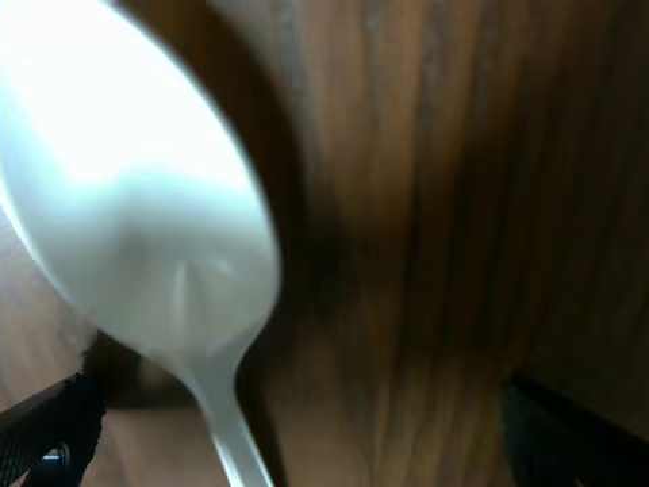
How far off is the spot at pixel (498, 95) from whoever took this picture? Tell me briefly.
Roughly 0.067 m from the viewpoint.

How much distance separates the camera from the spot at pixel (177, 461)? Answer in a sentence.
The camera is 0.107 m from the spot at pixel (177, 461).

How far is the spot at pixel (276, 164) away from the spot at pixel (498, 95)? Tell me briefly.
0.035 m

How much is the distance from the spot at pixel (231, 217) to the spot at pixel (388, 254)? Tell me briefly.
About 0.029 m, straight-line.

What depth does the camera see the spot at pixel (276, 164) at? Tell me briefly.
0.071 m from the camera.

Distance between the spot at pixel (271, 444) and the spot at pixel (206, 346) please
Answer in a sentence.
I'd say 0.036 m.

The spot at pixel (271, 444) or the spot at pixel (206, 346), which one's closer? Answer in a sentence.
It's the spot at pixel (206, 346).

